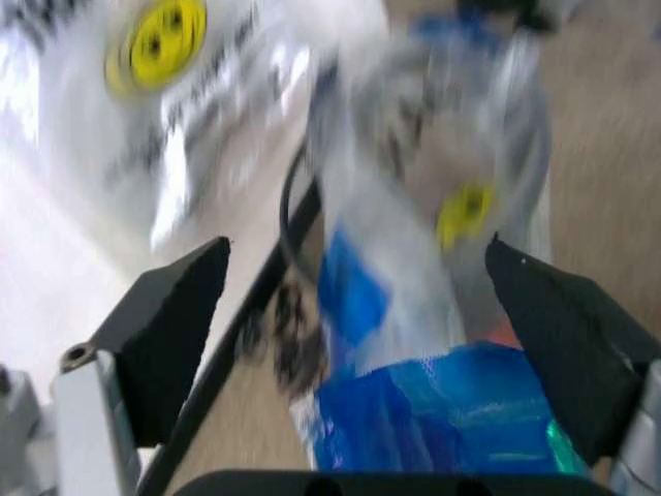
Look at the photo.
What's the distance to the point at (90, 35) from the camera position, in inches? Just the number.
13.8
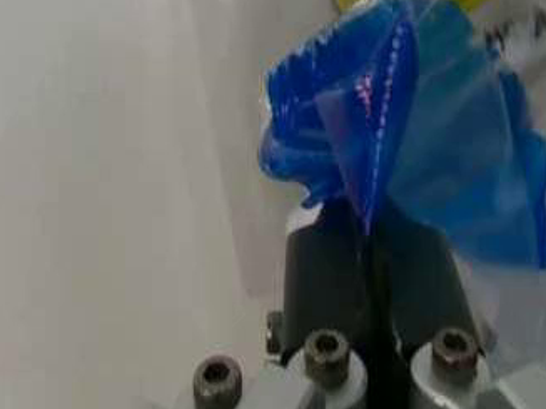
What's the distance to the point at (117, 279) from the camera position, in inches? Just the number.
18.9
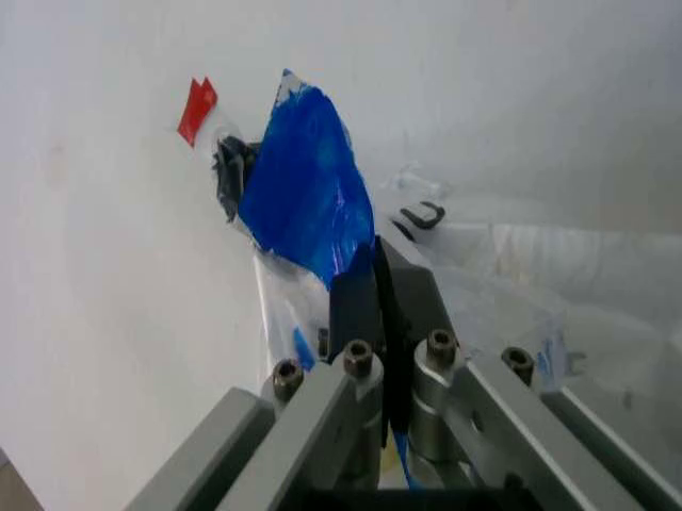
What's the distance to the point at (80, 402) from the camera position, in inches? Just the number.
22.9
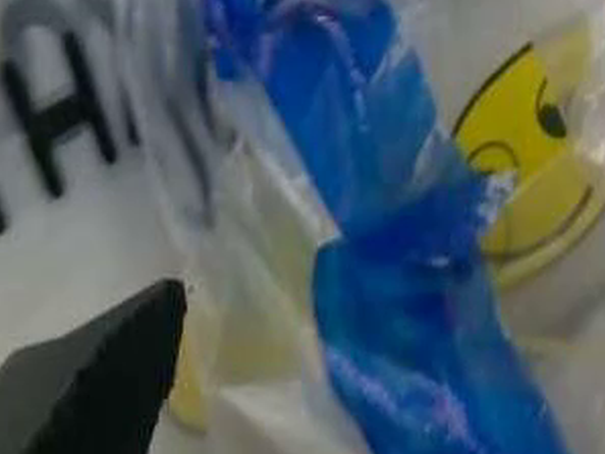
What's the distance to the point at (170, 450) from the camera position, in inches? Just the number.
8.5
